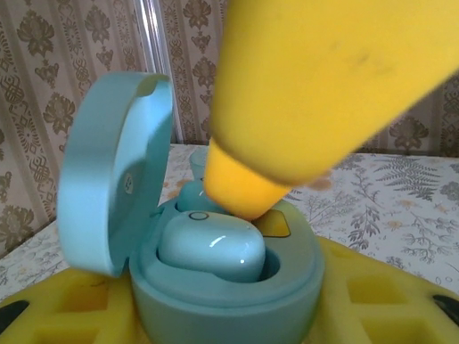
Prompt: How far does the light-blue charging case at (129, 167) lie from the point of view of this shot, in inches?
Response: 3 inches

